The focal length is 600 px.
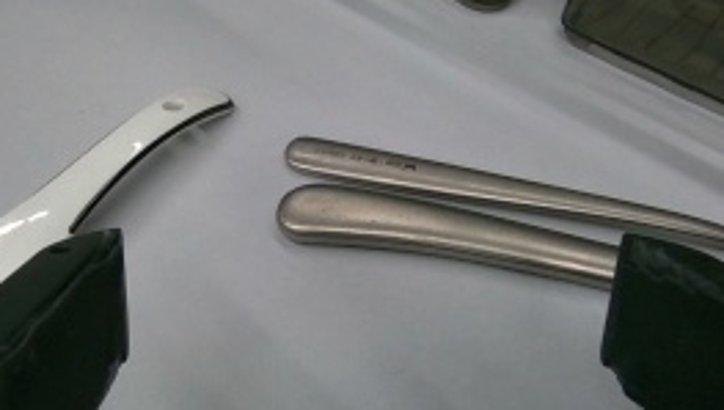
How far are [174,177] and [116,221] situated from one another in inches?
0.82

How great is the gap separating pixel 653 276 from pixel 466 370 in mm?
58

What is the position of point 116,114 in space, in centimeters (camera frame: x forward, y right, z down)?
(18.6, -7.9, -2.9)

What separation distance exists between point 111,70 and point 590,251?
0.161 metres

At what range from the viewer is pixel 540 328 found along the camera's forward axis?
141 mm

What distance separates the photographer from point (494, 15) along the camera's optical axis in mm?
221

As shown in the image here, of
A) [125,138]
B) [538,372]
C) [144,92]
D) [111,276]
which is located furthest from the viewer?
[144,92]

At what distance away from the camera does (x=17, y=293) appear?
0.067m

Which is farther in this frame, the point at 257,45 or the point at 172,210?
the point at 257,45

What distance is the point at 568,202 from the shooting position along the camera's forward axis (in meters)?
0.161

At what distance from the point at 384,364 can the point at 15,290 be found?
85mm

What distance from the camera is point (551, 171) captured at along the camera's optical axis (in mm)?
173

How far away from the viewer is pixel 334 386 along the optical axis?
13.1 cm

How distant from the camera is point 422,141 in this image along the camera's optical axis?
0.588 feet

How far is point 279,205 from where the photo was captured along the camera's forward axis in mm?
160

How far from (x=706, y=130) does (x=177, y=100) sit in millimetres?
155

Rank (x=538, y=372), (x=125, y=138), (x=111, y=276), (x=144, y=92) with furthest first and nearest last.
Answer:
(x=144, y=92)
(x=125, y=138)
(x=538, y=372)
(x=111, y=276)

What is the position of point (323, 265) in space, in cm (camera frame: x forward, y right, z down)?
(15.1, -1.0, 1.5)

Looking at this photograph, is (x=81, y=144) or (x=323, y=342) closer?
(x=323, y=342)

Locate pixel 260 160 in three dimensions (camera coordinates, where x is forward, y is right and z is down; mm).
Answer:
(173, -30, -13)

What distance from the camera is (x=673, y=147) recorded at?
18.0 centimetres

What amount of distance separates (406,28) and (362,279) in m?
0.106

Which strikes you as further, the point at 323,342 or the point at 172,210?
the point at 172,210
